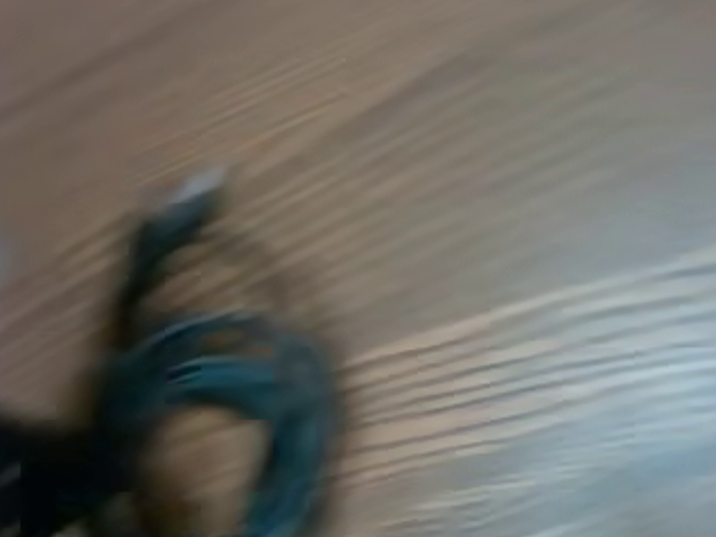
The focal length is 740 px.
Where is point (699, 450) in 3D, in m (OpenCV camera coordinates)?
(0.122, 0.065, 0.244)

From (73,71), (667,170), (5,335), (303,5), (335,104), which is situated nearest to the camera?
(667,170)

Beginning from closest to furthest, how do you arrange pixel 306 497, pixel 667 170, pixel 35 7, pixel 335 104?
pixel 667 170
pixel 306 497
pixel 335 104
pixel 35 7

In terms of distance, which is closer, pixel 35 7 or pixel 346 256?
pixel 346 256

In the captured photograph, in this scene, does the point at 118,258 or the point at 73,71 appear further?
the point at 73,71

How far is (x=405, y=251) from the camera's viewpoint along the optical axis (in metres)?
0.32

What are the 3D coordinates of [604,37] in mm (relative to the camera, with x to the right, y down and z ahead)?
(104, -98, 302)

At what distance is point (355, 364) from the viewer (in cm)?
31.9

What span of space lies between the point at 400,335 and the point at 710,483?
137 millimetres

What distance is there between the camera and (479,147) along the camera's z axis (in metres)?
0.32

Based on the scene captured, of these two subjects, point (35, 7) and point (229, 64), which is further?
point (35, 7)

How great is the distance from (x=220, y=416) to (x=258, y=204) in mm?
101

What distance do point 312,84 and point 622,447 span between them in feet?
0.73

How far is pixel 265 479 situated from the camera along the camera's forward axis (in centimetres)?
32.4

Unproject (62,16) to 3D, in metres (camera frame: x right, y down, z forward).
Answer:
(-0.167, -0.144, 0.465)

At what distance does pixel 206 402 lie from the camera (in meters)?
0.35

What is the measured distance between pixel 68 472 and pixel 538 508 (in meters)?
0.19

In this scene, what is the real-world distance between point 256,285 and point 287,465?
0.280 ft

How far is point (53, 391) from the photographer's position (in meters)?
0.40

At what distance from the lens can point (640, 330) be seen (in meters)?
0.27

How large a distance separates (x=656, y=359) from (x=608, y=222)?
0.06 m

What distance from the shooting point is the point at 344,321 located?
326mm

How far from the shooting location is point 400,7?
355 mm
